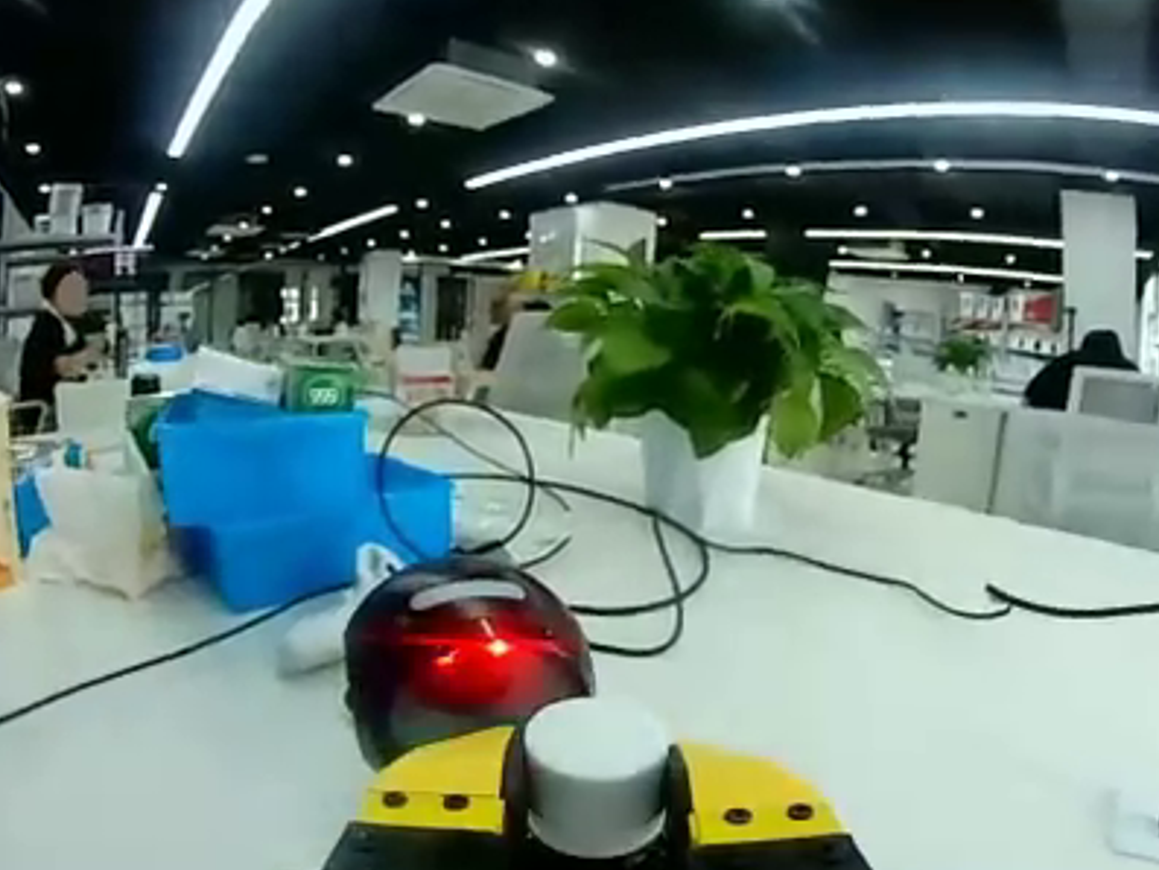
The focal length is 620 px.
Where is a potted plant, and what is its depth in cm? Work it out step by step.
Position in the image: (710, 348)
Edges: (605, 263), (795, 453)
Size in the image = √((795 - 605)² + (453 - 263)²) = 269 px
Actual size ≈ 27.1 cm
Depth = focal length · actual size / size in the image = 620 · 27.1 / 269 = 62.5 cm
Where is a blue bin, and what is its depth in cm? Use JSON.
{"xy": [243, 459], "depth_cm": 38.2}
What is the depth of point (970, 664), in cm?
37.9
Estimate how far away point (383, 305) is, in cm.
498.1
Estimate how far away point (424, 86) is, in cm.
338.7
